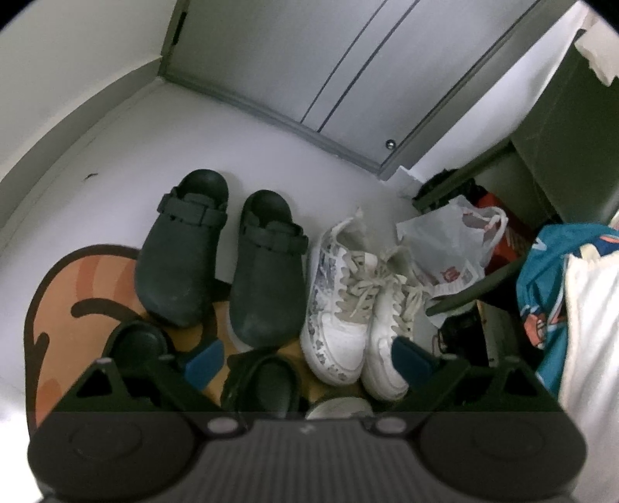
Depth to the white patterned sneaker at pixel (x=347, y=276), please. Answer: It's about 44.1 centimetres away.
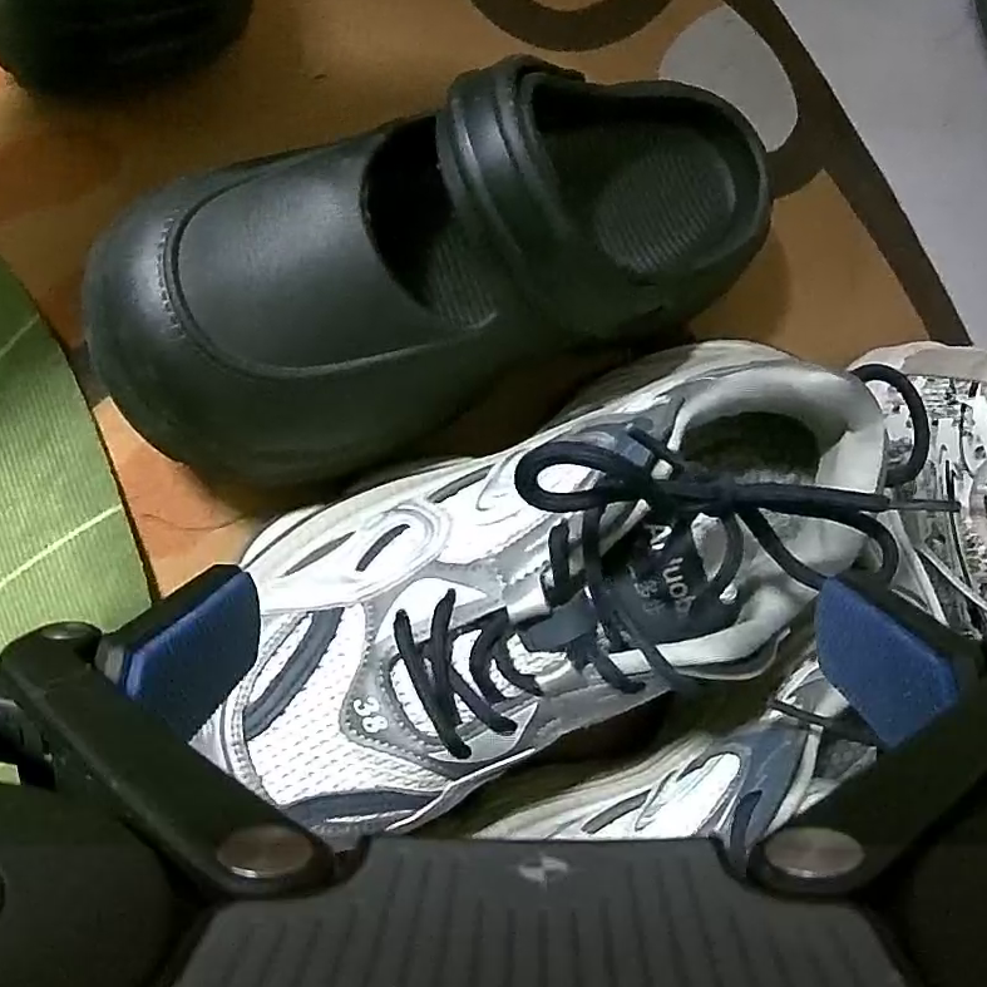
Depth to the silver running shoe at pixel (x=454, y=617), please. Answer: It's about 25.4 centimetres away.
